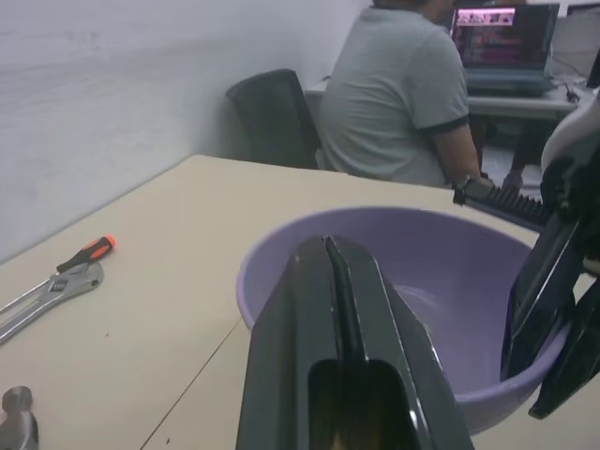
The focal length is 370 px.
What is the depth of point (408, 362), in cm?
5.9
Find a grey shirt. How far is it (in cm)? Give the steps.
Position in the image: (394, 93)
Edge pixels: (328, 82), (468, 110)
Span in pixels = √((468 - 328)² + (110 - 82)²) = 143 px
Physical span ≈ 34.4 cm
Depth = focal length · physical span / span in pixels = 370 · 34.4 / 143 = 89.0 cm
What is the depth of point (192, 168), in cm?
82.7
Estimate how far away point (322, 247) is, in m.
0.085
